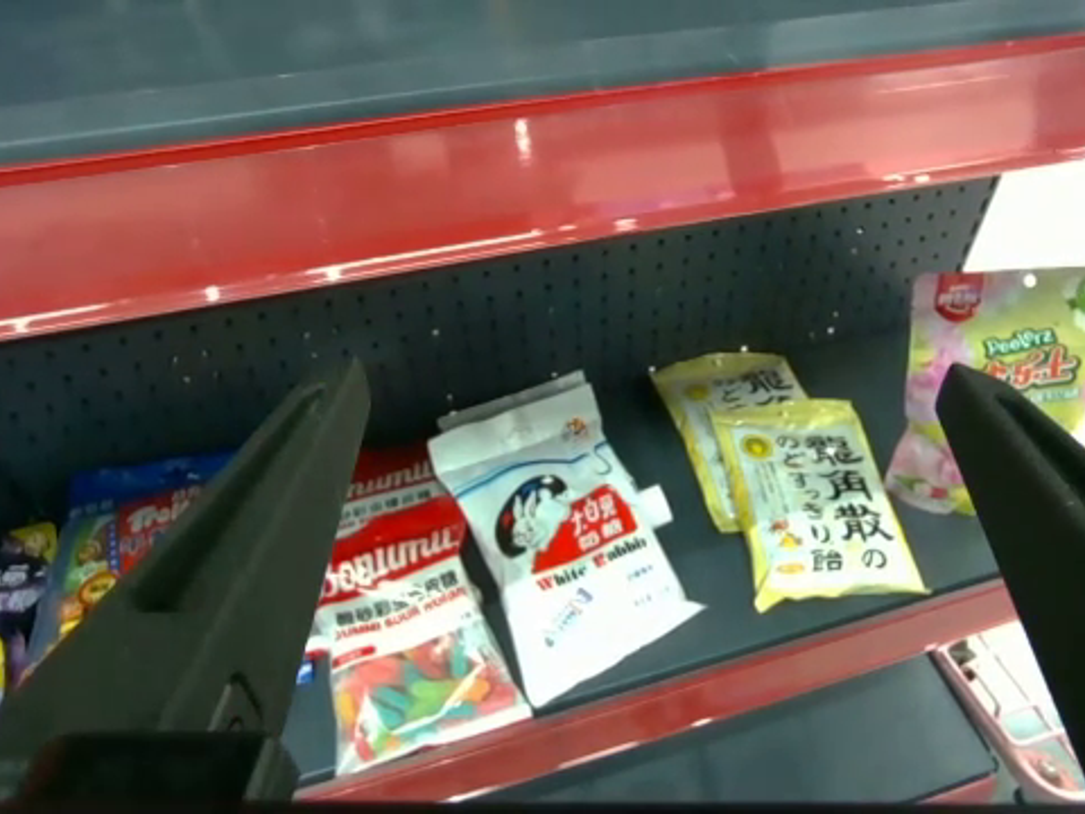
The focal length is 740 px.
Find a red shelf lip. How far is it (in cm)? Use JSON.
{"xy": [109, 238], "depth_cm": 18.8}
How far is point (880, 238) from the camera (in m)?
0.69
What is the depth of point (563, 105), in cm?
20.4
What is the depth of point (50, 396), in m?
0.55
